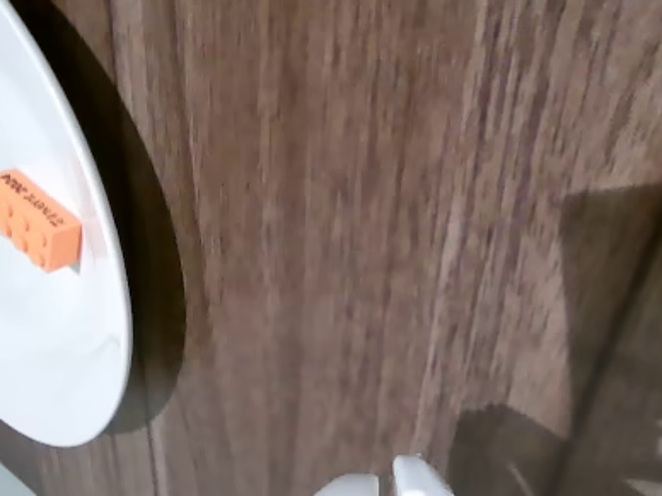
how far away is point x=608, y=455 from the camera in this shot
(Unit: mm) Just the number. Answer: 116
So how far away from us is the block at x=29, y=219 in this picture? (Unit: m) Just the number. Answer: 0.192
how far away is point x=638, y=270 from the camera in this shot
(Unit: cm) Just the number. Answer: 10.3
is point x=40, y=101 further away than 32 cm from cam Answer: no
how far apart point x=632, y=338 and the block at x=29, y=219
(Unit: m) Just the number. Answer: 0.176
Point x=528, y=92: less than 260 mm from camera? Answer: yes
